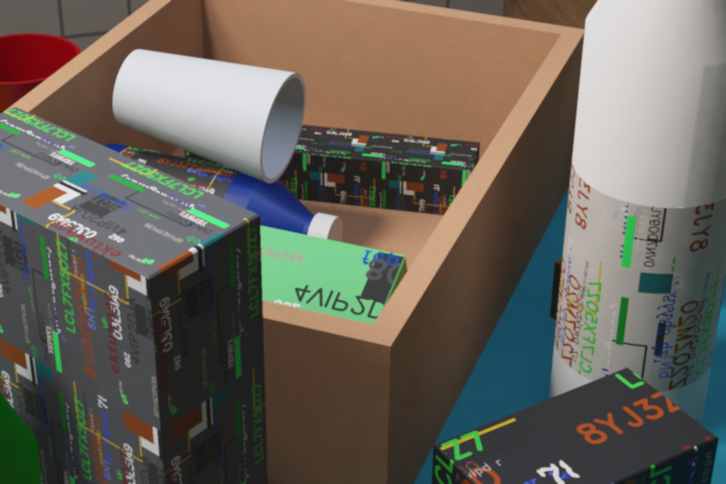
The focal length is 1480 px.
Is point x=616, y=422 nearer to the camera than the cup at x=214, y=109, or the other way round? point x=616, y=422
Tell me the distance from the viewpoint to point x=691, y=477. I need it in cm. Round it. 71
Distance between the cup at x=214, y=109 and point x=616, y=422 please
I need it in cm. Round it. 33
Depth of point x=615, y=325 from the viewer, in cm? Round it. 78
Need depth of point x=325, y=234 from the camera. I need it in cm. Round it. 92
